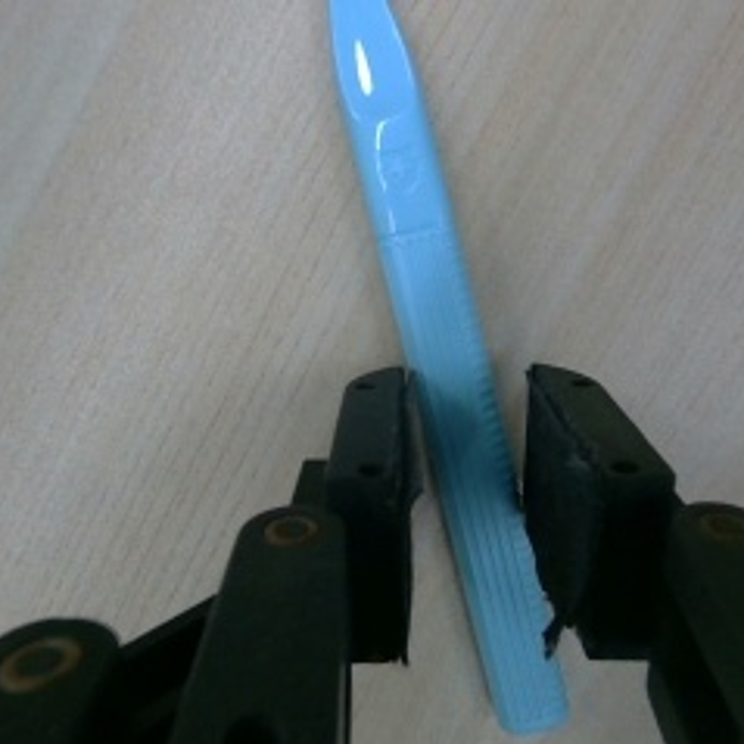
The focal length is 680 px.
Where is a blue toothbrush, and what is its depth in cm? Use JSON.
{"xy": [393, 144], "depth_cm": 10.1}
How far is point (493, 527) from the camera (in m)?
0.102
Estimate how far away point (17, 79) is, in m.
0.102
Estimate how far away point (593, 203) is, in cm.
11.2
